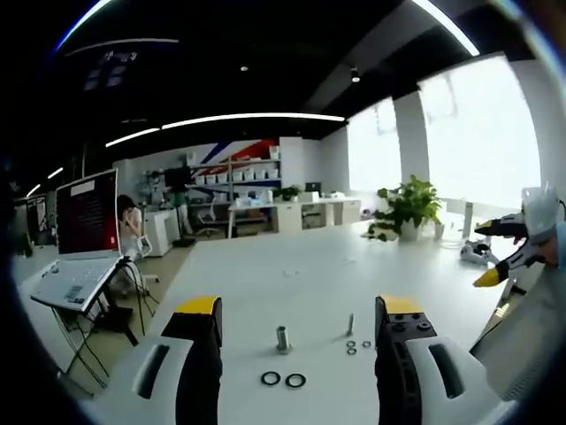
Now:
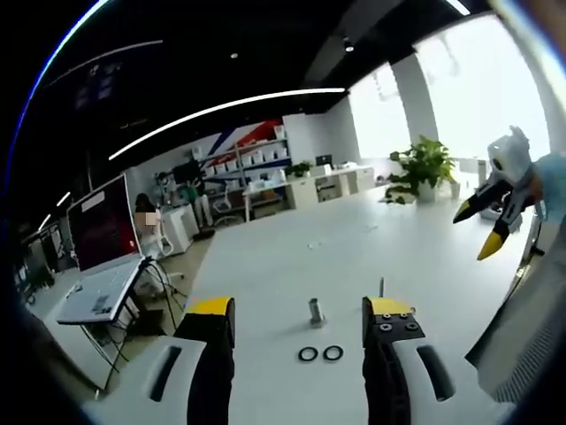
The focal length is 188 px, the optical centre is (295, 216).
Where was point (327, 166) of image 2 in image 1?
[315, 194]
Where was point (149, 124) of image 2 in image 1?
[149, 123]
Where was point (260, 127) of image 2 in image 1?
[256, 144]
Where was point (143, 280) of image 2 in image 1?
[118, 277]
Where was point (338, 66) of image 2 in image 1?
[341, 95]
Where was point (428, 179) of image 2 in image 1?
[413, 218]
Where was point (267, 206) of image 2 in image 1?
[250, 225]
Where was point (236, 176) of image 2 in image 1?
[225, 189]
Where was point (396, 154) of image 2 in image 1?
[384, 191]
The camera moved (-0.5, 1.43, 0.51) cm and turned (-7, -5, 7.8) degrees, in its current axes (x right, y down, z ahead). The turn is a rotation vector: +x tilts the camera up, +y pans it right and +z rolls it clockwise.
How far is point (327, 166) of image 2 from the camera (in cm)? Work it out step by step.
In image 1: (315, 194)
Lens distortion: small
Without the rotation = (315, 194) rotated by (7, 5, -7.8) degrees = (328, 166)
Disparity in x = 328 − 327 = 1 px, too small to triangulate
Estimated depth ≈ 320.5 cm
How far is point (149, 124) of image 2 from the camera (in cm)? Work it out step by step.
In image 1: (149, 123)
Lens distortion: too large to triangulate
Estimated depth ≈ 310.3 cm
